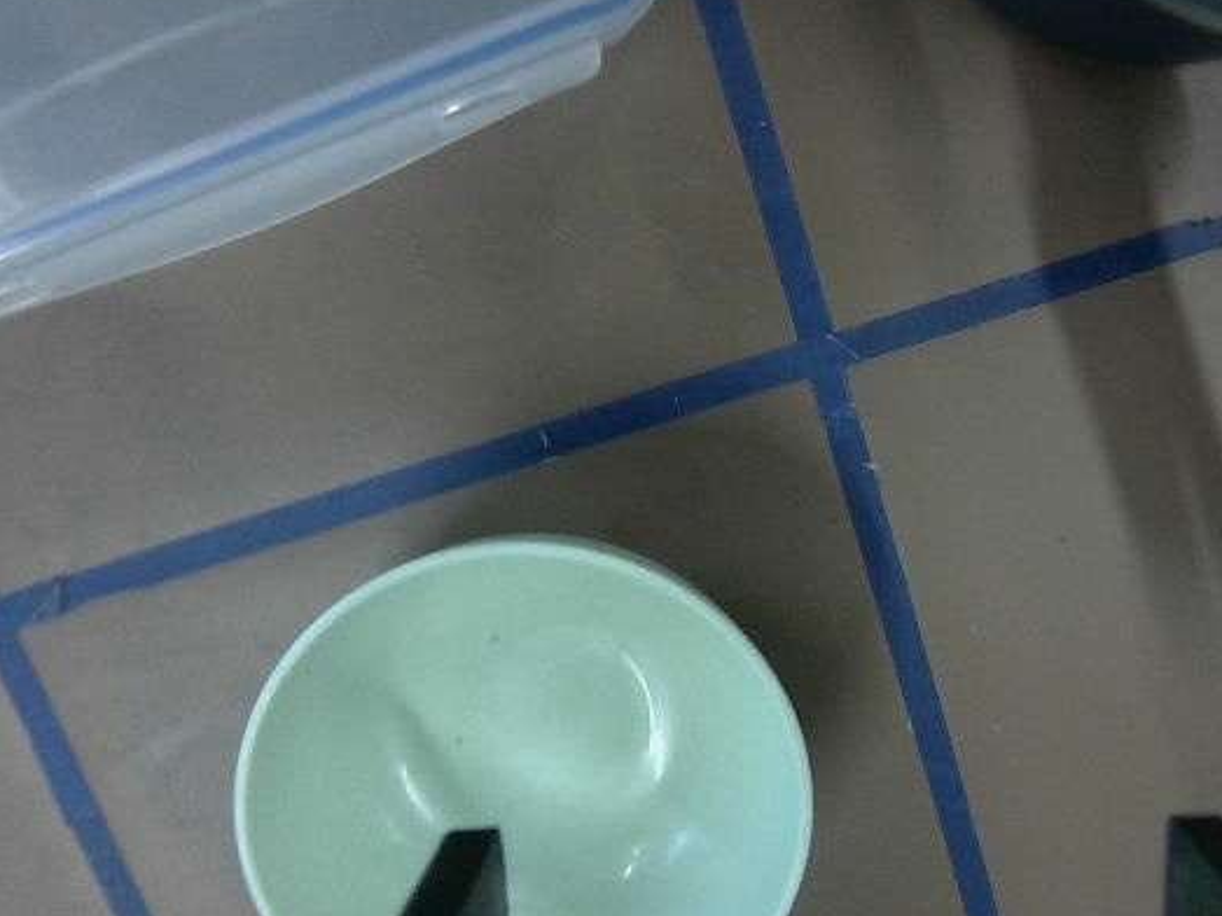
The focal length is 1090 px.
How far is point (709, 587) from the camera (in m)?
0.306
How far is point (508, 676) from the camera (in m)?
0.302
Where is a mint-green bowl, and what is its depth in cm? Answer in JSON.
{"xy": [543, 688], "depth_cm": 30.2}
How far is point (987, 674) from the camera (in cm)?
31.7
